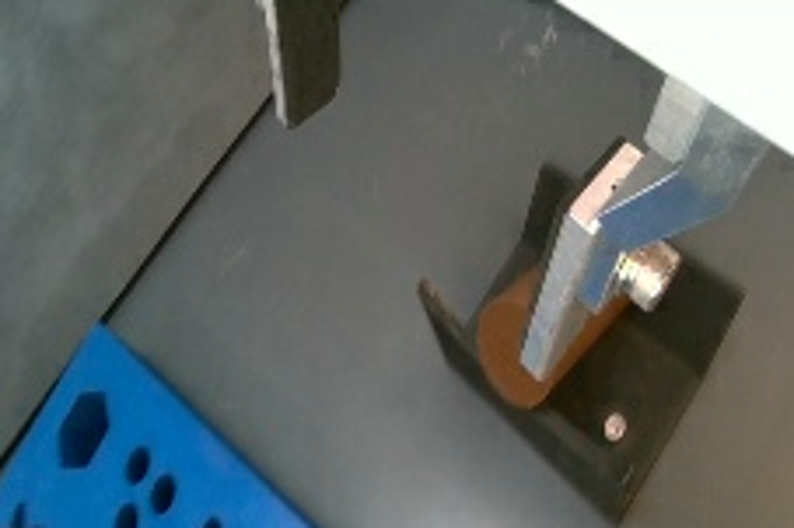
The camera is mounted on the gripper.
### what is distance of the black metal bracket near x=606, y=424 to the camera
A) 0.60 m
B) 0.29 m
B

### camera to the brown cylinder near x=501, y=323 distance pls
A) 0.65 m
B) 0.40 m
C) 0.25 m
C

